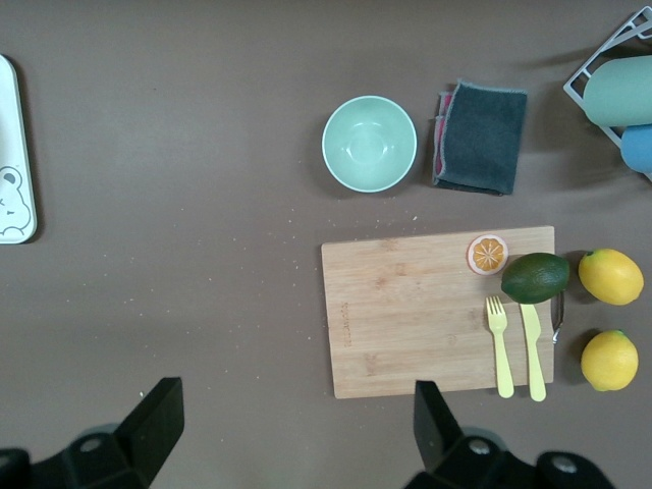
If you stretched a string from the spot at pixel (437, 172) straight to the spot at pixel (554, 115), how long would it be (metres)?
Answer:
Around 0.186 metres.
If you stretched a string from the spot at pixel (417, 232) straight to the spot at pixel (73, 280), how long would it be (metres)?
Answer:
Around 0.519 metres.
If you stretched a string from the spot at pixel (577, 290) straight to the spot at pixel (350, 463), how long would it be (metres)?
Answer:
Around 0.438 metres.
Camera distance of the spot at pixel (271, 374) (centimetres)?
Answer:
About 60.8 centimetres from the camera.
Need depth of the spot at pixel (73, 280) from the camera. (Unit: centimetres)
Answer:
About 59.2 centimetres.
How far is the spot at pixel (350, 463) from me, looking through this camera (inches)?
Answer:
Roughly 24.8 inches from the viewpoint.
